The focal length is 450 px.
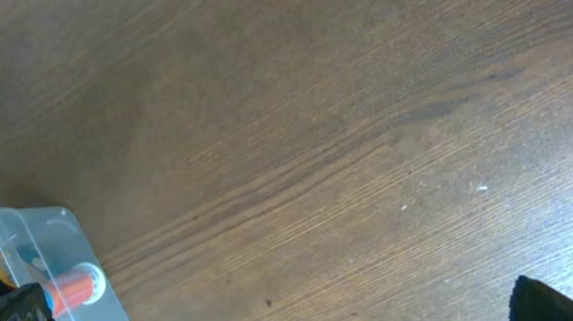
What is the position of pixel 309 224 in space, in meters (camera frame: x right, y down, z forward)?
(0.018, 0.050, 0.352)

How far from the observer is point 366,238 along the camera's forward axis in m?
0.345

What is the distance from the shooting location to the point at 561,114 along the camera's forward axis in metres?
0.323

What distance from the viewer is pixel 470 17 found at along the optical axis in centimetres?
33.2

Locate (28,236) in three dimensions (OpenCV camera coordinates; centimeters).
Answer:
(-18.4, 5.4, 30.9)

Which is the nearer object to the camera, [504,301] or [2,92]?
[504,301]

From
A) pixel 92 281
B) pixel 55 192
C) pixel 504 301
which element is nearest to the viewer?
pixel 504 301

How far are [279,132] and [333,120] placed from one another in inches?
1.70

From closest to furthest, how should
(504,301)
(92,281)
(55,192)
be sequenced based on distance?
(504,301), (92,281), (55,192)

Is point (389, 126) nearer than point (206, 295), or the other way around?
point (389, 126)

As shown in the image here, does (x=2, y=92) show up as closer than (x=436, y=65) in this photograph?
No

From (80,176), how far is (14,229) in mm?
92

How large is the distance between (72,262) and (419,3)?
338 mm

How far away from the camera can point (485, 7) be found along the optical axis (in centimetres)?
33.1

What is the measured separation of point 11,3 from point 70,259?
24.7cm

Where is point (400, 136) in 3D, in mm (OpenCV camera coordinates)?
(85, -18, 341)

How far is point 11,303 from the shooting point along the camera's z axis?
3.18 inches

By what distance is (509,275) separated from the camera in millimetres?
329

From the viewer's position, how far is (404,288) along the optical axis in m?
0.341

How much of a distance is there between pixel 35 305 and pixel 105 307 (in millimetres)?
309

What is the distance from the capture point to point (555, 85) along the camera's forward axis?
1.062 ft

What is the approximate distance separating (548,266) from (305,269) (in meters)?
0.173

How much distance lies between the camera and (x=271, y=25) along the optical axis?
0.357 metres
